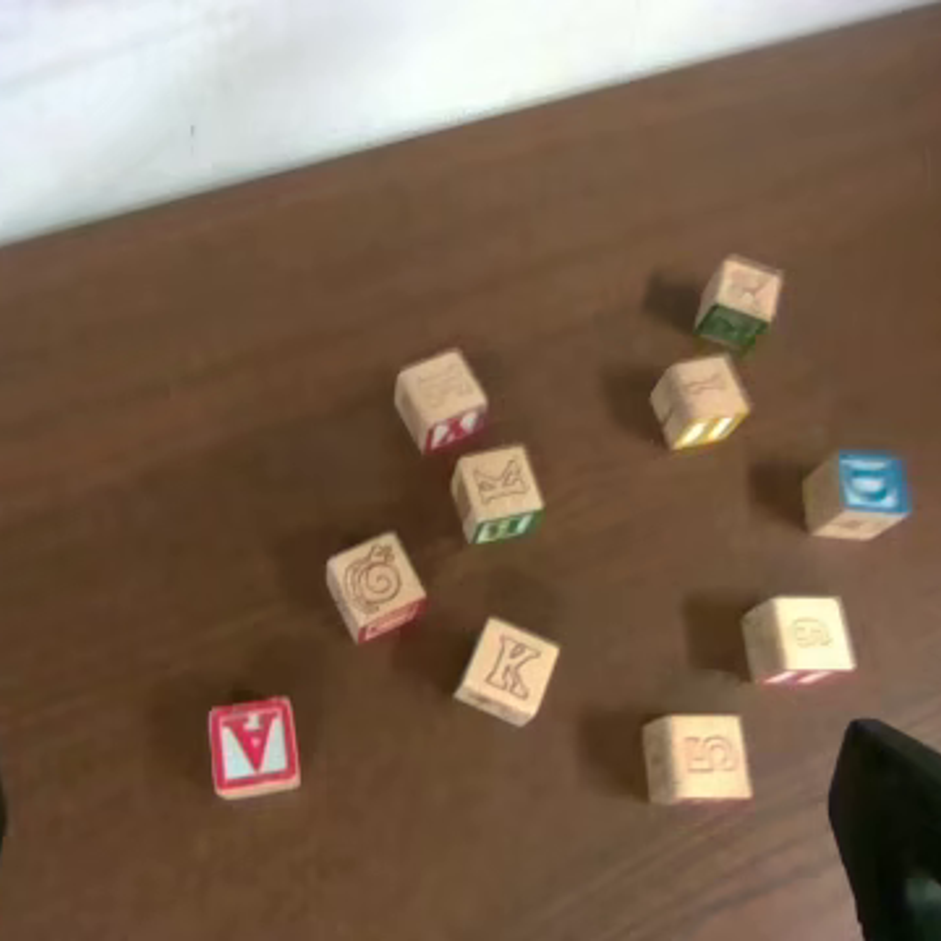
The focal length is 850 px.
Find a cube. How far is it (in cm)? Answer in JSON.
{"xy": [691, 743], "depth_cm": 32.6}
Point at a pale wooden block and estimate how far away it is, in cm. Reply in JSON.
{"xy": [701, 406], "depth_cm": 39.5}
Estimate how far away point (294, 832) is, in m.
0.327
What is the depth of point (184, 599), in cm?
36.3
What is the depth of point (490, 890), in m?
0.324
